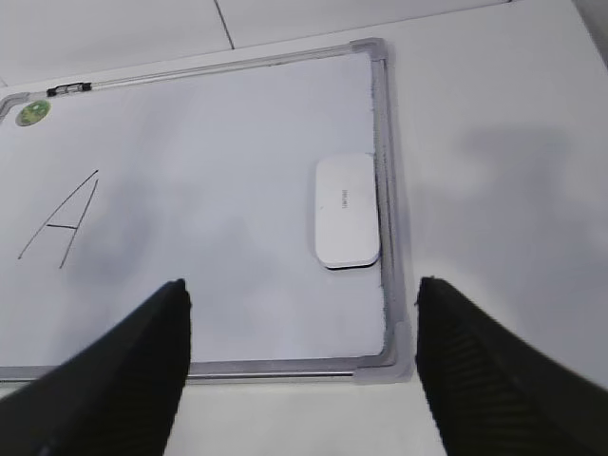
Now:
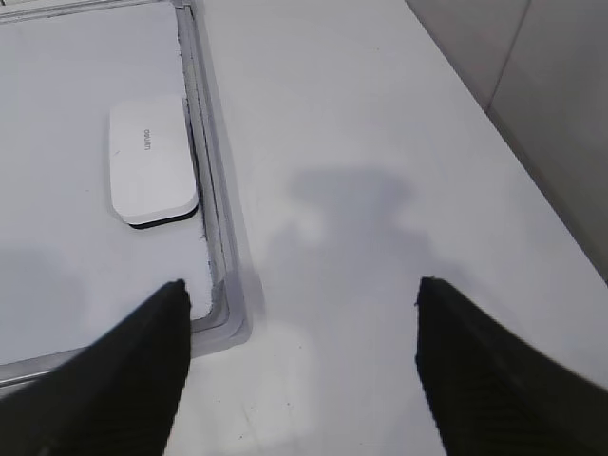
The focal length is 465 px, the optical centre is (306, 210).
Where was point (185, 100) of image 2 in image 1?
[373, 155]
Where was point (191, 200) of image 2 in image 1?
[373, 257]
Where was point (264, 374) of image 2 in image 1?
[421, 413]
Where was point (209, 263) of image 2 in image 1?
[384, 309]
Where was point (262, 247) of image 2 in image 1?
hidden
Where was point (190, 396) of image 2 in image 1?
[362, 415]
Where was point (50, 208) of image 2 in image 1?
[269, 241]
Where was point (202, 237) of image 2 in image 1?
[380, 286]
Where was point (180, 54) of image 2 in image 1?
[371, 109]
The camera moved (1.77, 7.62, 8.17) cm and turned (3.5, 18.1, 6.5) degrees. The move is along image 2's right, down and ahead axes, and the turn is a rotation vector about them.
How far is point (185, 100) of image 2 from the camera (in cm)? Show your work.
Match in image 1: (373, 155)
Lens distortion: small
With the camera's turn undone = (373, 155) rotated by (-3.5, -18.1, -6.5) degrees = (220, 185)
Parallax in y = 185 - 100 = 85 px
Pixels from centre = 185 - 210 = -25 px
Depth = (focal length * move down - pixels from centre * move ahead) / parallax = (465 * 7.62 - (-25) * 8.17) / 85 = (3543.3 - (-204.25)) / 85 = 3747.55 / 85 = 44.1 cm
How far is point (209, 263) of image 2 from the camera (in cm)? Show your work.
Match in image 1: (384, 309)
Lens distortion: small
With the camera's turn undone = (384, 309) rotated by (-3.5, -18.1, -6.5) degrees = (249, 337)
Parallax in y = 337 - 263 = 74 px
Pixels from centre = 337 - 210 = 127 px
Depth = (focal length * move down - pixels from centre * move ahead) / parallax = (465 * 7.62 - 127 * 8.17) / 74 = (3543.3 - 1037.59) / 74 = 2505.71 / 74 = 33.9 cm
